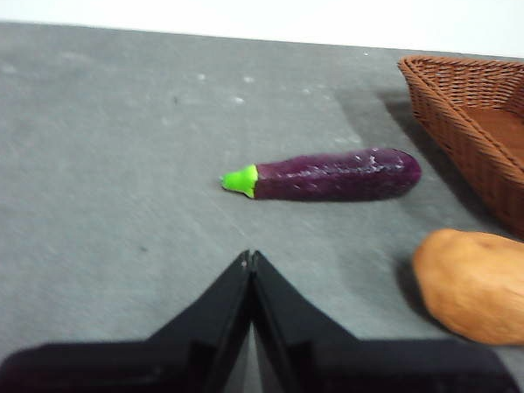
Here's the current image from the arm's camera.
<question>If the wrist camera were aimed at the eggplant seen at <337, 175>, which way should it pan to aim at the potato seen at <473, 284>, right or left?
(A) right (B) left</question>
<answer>(A) right</answer>
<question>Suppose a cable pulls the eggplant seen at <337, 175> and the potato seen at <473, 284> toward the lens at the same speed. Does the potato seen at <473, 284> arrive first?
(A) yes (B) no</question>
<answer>(A) yes</answer>
